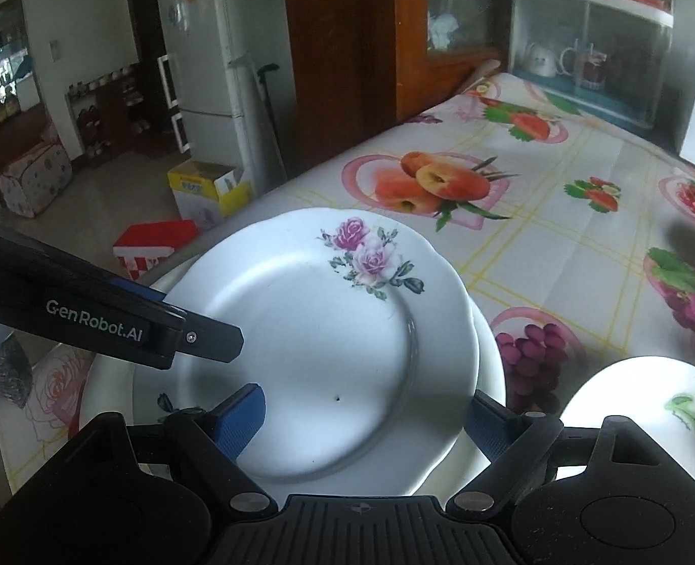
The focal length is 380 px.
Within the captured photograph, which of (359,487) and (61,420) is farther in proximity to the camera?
(61,420)

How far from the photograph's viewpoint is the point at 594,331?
22.0 centimetres

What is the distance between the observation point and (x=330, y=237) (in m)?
0.19

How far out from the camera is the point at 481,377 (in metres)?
0.17

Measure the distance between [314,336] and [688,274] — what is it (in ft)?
1.17

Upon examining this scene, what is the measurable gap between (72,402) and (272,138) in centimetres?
115.1

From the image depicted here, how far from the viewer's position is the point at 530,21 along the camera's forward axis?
0.65m

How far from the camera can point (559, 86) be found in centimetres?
67.4

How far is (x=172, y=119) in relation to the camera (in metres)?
1.38

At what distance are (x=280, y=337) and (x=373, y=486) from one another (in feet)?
0.26

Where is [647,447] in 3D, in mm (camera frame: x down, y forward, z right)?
(37, 61, 69)

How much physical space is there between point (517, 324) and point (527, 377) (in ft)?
0.14

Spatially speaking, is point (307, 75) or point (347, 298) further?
point (307, 75)

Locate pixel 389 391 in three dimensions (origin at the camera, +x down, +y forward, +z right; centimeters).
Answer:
(4.2, 14.2, 1.6)

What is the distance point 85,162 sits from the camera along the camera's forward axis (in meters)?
2.70

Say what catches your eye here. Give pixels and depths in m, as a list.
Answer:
- larger plain white plate (489, 354): 0.173 m

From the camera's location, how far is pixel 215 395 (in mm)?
153

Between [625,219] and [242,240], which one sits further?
[625,219]
